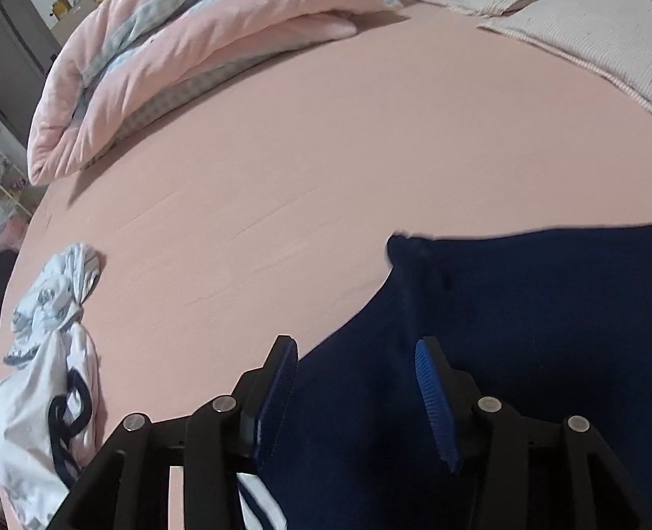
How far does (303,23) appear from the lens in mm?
486

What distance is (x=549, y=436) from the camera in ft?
0.201

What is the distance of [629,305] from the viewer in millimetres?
124

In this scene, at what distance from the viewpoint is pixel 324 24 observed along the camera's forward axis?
49.1 cm

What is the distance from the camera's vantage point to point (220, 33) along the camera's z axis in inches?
17.97
